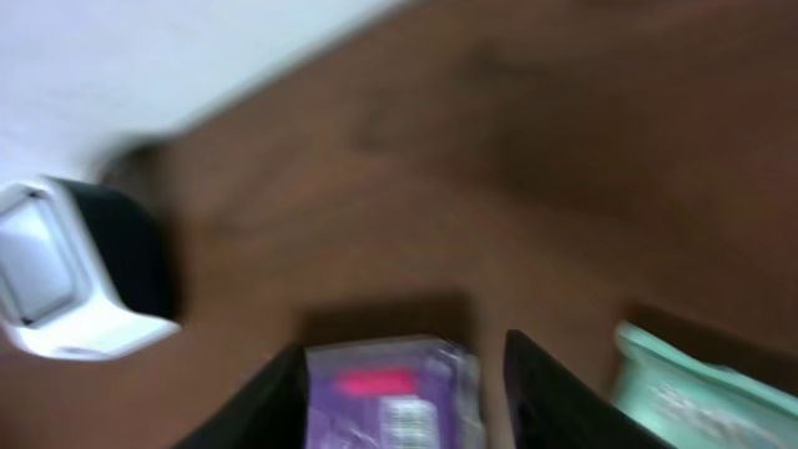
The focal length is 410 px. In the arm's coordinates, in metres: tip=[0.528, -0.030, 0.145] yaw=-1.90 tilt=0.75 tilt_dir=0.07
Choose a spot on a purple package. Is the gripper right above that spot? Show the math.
Purple package: at (394, 387)
Going straight down, the gripper lands at: (485, 346)
Gap right in the picture: about -0.036 m
Gap up in the picture: about -0.018 m
Picture right, in the arm's axes = (cos(yaw), sin(yaw)) = (cos(-1.90), sin(-1.90)) = (-0.323, -0.946)
Picture up, in the arm's axes = (-sin(yaw), cos(yaw)) = (0.946, -0.323)
Move = gap right * picture right + gap up * picture up = -0.036 * (-0.323, -0.946) + (-0.018) * (0.946, -0.323) = (-0.005, 0.040) m
Goal = tip + move = (0.528, -0.030) + (-0.005, 0.040) = (0.523, 0.010) m
Length of the move = sqrt((-0.005)^2 + 0.040^2) = 0.040 m
Lined up (within 0.02 m)? 0.040 >= 0.02, so no
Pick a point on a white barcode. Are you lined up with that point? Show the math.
White barcode: at (408, 417)
Going straight down, the gripper lands at: (485, 346)
Gap right in the picture: about -0.030 m
Gap up in the picture: about -0.030 m
Picture right, in the arm's axes = (cos(yaw), sin(yaw)) = (cos(-1.90), sin(-1.90)) = (-0.323, -0.946)
Picture up, in the arm's axes = (-sin(yaw), cos(yaw)) = (0.946, -0.323)
Move = gap right * picture right + gap up * picture up = -0.030 * (-0.323, -0.946) + (-0.030) * (0.946, -0.323) = (-0.019, 0.038) m
Goal = tip + move = (0.528, -0.030) + (-0.019, 0.038) = (0.509, 0.008) m
Length of the move = sqrt((-0.019)^2 + 0.038^2) = 0.042 m
Lined up (within 0.02 m)? 0.042 >= 0.02, so no
